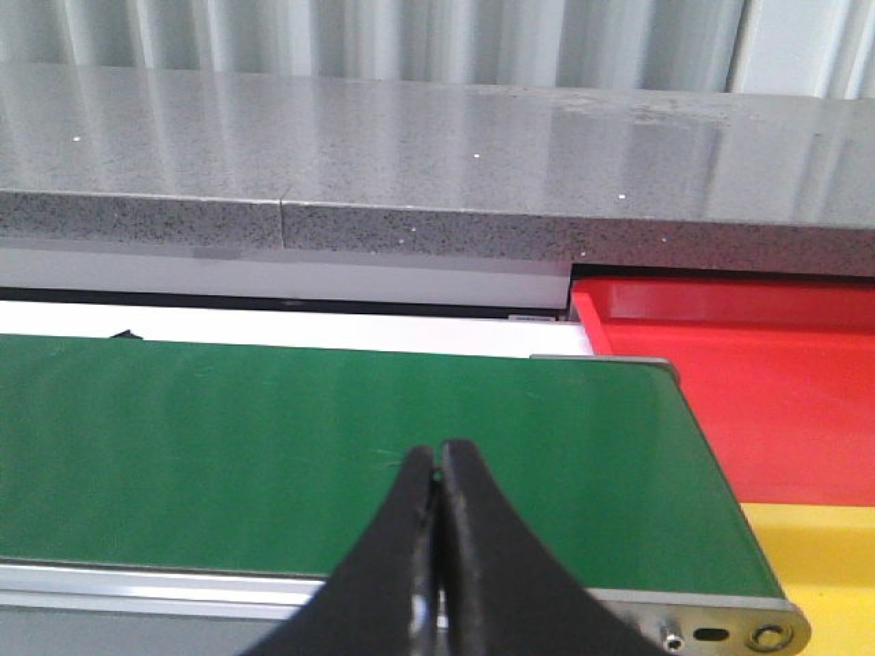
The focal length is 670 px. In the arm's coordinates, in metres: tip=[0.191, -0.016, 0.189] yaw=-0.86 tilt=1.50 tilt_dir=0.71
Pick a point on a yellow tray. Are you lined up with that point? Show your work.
Yellow tray: pixel (818, 547)
Going straight down, the gripper lands: below the image
Offset right in the image ≈ 0.180 m
Offset up in the image ≈ 0.150 m
Image right, in the arm's axes = (cos(yaw), sin(yaw)) = (cos(-0.86), sin(-0.86)) = (0.652, -0.758)
Image up, in the arm's axes = (-sin(yaw), cos(yaw)) = (0.758, 0.652)
Move = offset right * image right + offset up * image up = 0.180 * (0.652, -0.758) + 0.150 * (0.758, 0.652) = (0.231, -0.039) m
Goal = tip + move = (0.191, -0.016) + (0.231, -0.039) = (0.422, -0.055) m
Distance to move = sqrt(0.231^2 + (-0.039)^2) = 0.234 m
Lined up (within 0.02 m)? 0.234 >= 0.02, so no
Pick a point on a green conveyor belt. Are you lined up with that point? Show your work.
Green conveyor belt: pixel (153, 454)
Going straight down, the gripper lands: below the image
Offset right in the image ≈ -0.117 m
Offset up in the image ≈ 0.139 m
Image right, in the arm's axes = (cos(yaw), sin(yaw)) = (cos(-0.86), sin(-0.86)) = (0.652, -0.758)
Image up, in the arm's axes = (-sin(yaw), cos(yaw)) = (0.758, 0.652)
Move = offset right * image right + offset up * image up = -0.117 * (0.652, -0.758) + 0.139 * (0.758, 0.652) = (0.029, 0.179) m
Goal = tip + move = (0.191, -0.016) + (0.029, 0.179) = (0.220, 0.163) m
Distance to move = sqrt(0.029^2 + 0.179^2) = 0.181 m
Lined up (within 0.02 m)? 0.181 >= 0.02, so no
